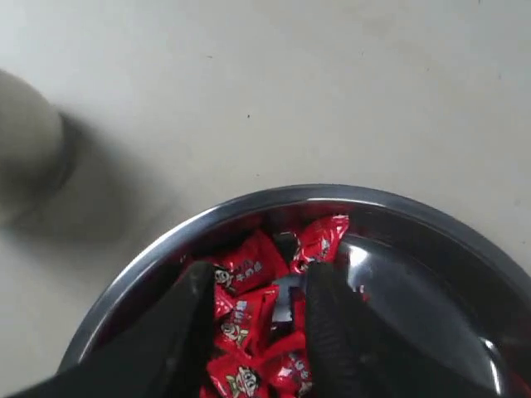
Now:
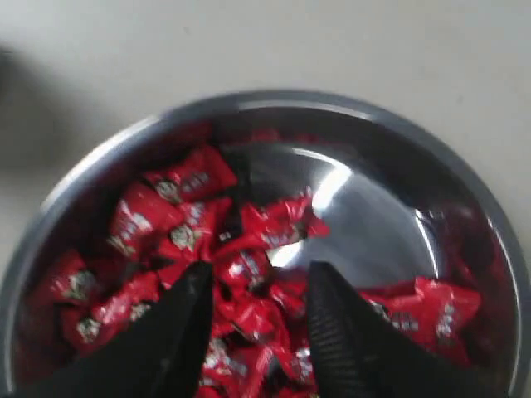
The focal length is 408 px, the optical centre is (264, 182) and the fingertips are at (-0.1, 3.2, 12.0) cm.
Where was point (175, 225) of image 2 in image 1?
[226, 316]
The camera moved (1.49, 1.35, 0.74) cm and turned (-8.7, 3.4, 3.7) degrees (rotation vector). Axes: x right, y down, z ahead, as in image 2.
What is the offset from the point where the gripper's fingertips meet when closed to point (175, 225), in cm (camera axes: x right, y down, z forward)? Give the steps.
Match in image 1: (226, 316)
Lens distortion: small
Without the rotation = (226, 316) rotated by (8.7, -3.4, -3.7) degrees = (210, 254)
Disparity in x = 210 - 175 = 35 px
Pixels from centre = 210 - 264 = -54 px
Depth = (focal length · move right - pixels from centre · move ahead) / disparity = (408 · 1.49 - (-54) · 0.74) / 35 = (607.92 - (-39.96)) / 35 = 647.88 / 35 = 18.5 cm
Right of the camera = (x - centre x) · depth / focal length = (175 - 264) · 18.5 / 408 = -4.0 cm
Down from the camera = (y - centre y) · depth / focal length = (225 - 182) · 18.5 / 408 = 1.9 cm
Offset = (right, down, depth) - fingertips = (-4.0, 1.9, 18.5) - (-0.1, 3.2, 12.0) = (-3.9, -1.3, 6.5) cm
Between the fingers? no
